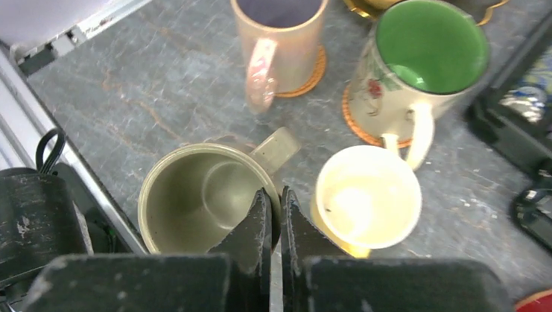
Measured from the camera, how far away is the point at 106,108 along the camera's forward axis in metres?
0.38

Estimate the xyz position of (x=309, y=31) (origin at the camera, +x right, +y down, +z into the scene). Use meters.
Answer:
(0.029, -0.108, 0.279)

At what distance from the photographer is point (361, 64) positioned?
12.27 inches

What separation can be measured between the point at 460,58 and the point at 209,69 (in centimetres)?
27.4

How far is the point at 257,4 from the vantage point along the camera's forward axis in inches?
12.91

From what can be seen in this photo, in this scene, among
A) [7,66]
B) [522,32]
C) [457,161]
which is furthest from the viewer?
[522,32]

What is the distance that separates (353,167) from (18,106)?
38.9 centimetres

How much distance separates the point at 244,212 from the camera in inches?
6.56

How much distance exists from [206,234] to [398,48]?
0.29 metres

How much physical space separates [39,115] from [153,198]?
0.33 meters

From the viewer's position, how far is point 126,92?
0.39m

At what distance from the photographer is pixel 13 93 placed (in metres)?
0.39

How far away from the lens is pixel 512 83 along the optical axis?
0.34m

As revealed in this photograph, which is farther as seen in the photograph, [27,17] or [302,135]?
[27,17]

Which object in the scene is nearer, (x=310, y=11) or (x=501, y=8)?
(x=310, y=11)

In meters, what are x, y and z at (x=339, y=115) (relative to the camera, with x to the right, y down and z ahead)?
(0.075, -0.048, 0.381)

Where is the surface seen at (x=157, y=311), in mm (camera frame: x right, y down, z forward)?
(-11, 15, 30)

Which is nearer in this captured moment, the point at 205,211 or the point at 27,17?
the point at 205,211

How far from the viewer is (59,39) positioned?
0.43 m

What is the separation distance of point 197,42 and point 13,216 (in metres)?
0.28

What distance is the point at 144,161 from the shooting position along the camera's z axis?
36.1cm

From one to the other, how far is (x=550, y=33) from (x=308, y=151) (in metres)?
0.30

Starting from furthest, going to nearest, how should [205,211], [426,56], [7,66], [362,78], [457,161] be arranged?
[7,66] → [457,161] → [426,56] → [362,78] → [205,211]
